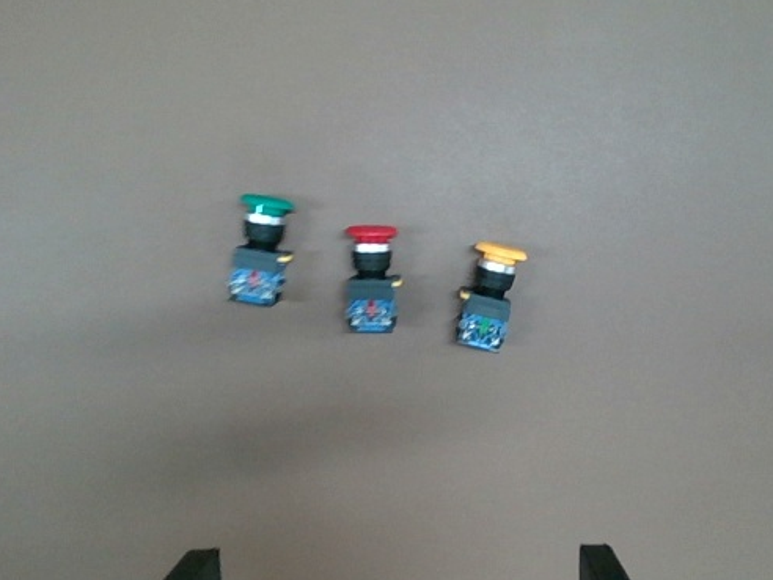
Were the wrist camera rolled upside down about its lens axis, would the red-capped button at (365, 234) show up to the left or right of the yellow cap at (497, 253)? Right.
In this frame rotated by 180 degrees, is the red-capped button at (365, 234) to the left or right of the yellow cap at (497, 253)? Right.
